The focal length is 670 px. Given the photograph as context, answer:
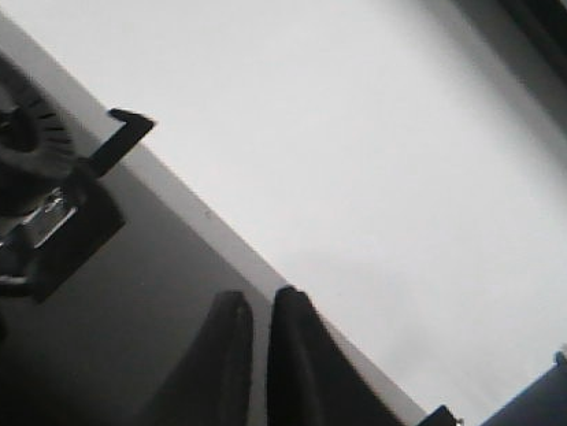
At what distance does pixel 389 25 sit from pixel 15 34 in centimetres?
31.1

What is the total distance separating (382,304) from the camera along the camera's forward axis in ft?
2.222

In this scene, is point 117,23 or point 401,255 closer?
point 117,23

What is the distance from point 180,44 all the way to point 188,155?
0.326 ft

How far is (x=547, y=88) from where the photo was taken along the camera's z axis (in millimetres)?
614

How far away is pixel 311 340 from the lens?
3.73 inches

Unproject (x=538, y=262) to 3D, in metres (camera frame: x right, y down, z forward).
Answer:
(0.249, 0.047, 0.678)

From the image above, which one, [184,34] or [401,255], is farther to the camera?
[401,255]

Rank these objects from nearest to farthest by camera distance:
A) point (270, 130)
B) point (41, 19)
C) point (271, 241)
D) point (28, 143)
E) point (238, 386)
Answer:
point (238, 386), point (28, 143), point (41, 19), point (270, 130), point (271, 241)

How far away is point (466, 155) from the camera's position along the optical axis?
2.068 feet

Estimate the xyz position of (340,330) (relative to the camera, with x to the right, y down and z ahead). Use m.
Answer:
(0.056, 0.115, 0.683)

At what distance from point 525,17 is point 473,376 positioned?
36.8cm

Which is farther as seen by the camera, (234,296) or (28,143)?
(28,143)

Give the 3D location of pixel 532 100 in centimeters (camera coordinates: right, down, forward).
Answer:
(22.6, -10.3, 61.7)

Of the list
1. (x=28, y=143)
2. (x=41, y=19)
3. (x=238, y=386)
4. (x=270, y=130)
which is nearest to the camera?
(x=238, y=386)

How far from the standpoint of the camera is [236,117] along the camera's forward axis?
594mm

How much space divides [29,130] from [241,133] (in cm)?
28.2

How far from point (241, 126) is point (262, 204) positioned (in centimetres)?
7.7

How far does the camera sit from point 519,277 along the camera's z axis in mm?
682

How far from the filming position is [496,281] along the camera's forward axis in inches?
26.80

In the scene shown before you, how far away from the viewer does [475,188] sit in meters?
0.643

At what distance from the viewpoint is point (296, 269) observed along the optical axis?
2.147 feet

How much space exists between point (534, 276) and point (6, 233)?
0.537m
